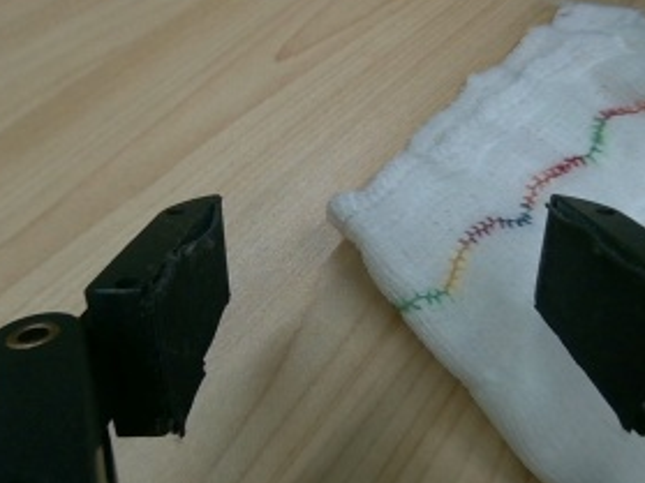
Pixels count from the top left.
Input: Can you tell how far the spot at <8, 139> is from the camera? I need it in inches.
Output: Depth: 6.2 inches.
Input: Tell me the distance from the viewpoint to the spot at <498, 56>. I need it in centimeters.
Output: About 16.7 centimeters.
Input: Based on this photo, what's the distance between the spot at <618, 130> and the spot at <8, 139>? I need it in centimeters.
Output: ~18.2 centimeters
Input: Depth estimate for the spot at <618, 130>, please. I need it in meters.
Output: 0.140 meters or so.
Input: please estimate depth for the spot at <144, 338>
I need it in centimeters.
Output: Roughly 7.1 centimeters from the viewpoint.
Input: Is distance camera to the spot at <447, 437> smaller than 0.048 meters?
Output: No.
